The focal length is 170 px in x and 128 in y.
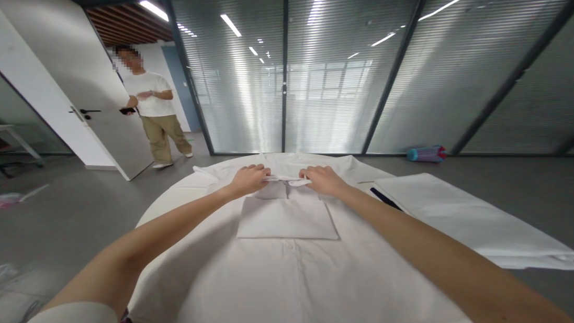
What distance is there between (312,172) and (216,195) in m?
0.239

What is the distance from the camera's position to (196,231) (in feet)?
1.159

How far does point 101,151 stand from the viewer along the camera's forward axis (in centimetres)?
164.4

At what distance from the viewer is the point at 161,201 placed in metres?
0.449

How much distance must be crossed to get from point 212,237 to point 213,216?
6.4 centimetres

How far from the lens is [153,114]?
180.7 cm

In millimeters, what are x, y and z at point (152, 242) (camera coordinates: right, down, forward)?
(-203, 161, 218)

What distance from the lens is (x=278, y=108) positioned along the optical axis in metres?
4.815

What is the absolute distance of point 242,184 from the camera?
1.236 feet

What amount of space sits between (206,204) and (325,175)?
27.8cm

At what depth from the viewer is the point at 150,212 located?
40.8cm

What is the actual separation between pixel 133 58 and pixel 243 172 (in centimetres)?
205.6

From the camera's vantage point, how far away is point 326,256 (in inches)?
12.90

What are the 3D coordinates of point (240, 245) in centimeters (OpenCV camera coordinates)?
(-9.9, 23.2, 33.3)

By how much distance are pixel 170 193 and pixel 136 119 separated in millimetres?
3046

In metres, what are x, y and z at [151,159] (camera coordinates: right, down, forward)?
(-2.216, -0.047, 2.399)

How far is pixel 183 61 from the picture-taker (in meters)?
1.625
